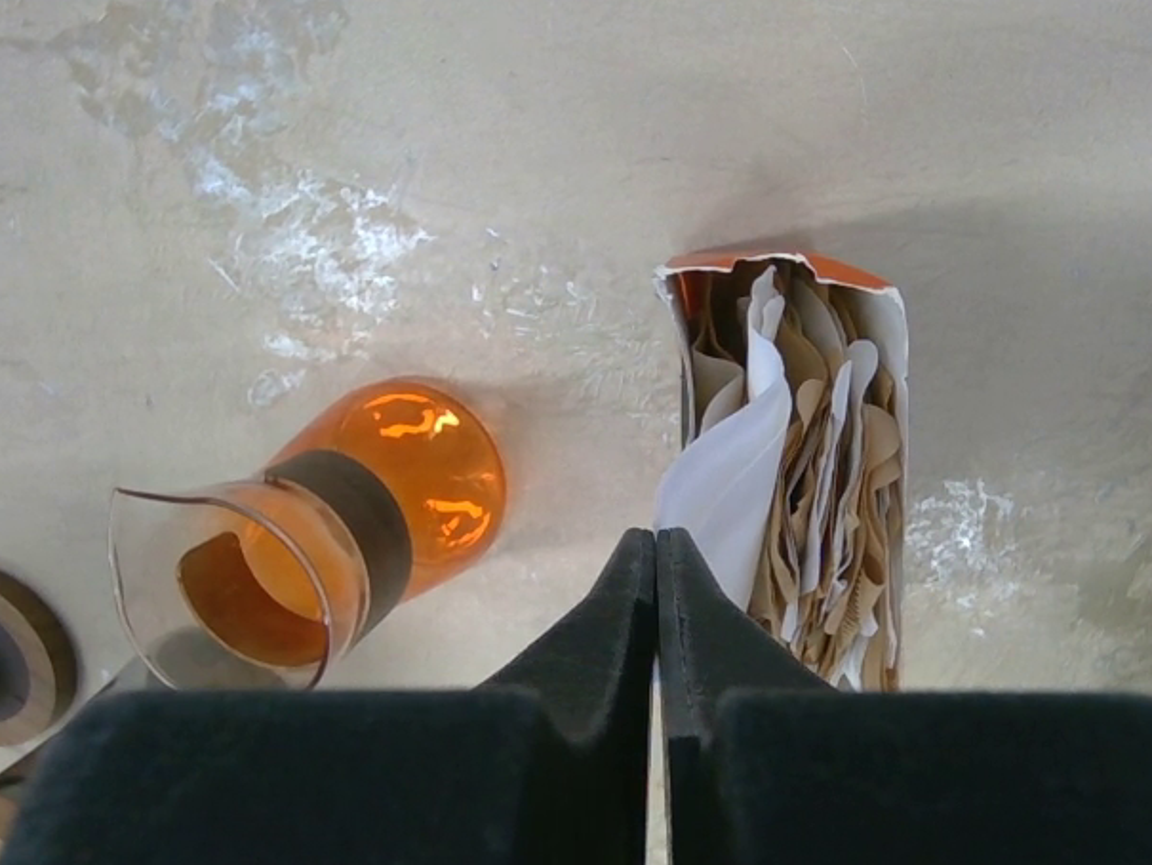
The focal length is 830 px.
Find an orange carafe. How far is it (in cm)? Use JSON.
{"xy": [265, 563], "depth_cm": 27.2}
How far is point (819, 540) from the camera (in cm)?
19.2
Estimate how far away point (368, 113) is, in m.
0.324
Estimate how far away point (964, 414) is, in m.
0.318
